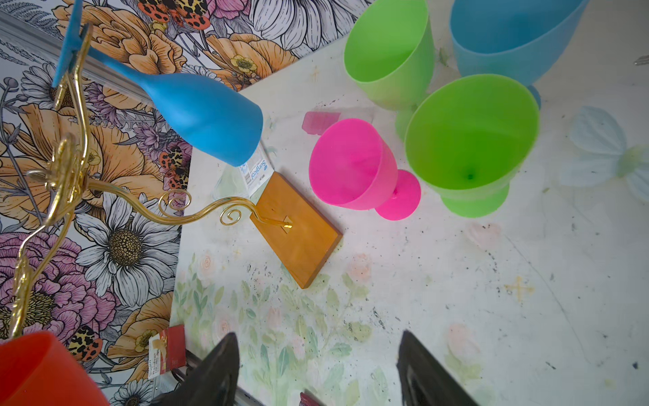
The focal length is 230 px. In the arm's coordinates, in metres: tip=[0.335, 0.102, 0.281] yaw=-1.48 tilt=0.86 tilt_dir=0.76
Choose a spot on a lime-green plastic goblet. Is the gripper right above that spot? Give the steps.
Lime-green plastic goblet: at (471, 140)
Spot straight below the gripper: (434, 282)
Gap right in the picture: about 0.058 m
Gap up in the picture: about 0.139 m
Picture right, in the arm's axes = (cos(yaw), sin(yaw)) = (cos(-1.48), sin(-1.48)) = (0.091, -0.996)
Picture up, in the arm's axes = (-sin(yaw), cos(yaw)) = (0.996, 0.091)
Move = gap right * picture right + gap up * picture up = 0.058 * (0.091, -0.996) + 0.139 * (0.996, 0.091) = (0.144, -0.045) m
New position = tip + move = (0.335, 0.102) + (0.144, -0.045) = (0.479, 0.057) m
Distance to move = sqrt(0.144^2 + (-0.045)^2) = 0.151 m
Lined up (within 0.02 m)? 0.151 >= 0.02, so no
